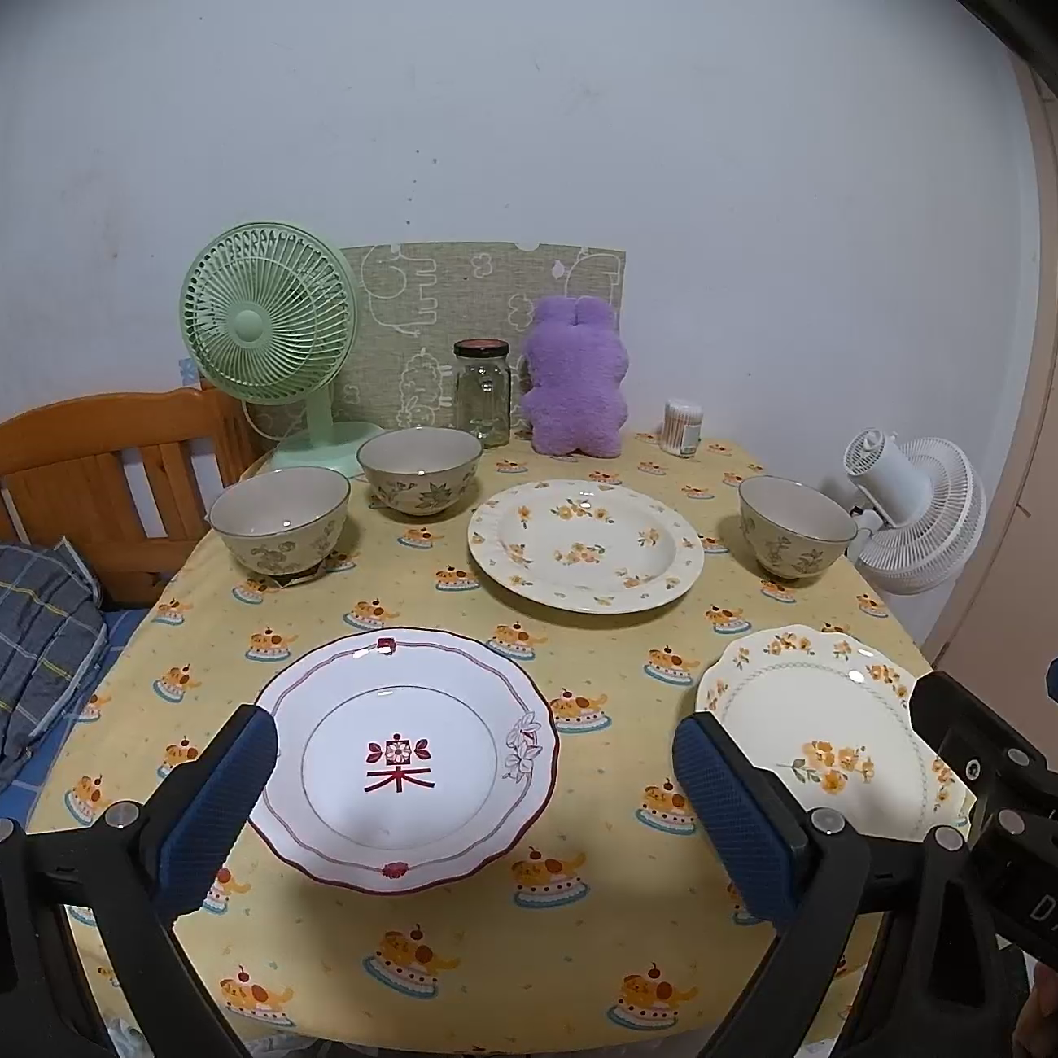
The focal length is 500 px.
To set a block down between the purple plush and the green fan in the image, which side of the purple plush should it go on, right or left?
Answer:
Left
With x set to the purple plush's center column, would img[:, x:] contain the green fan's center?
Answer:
No
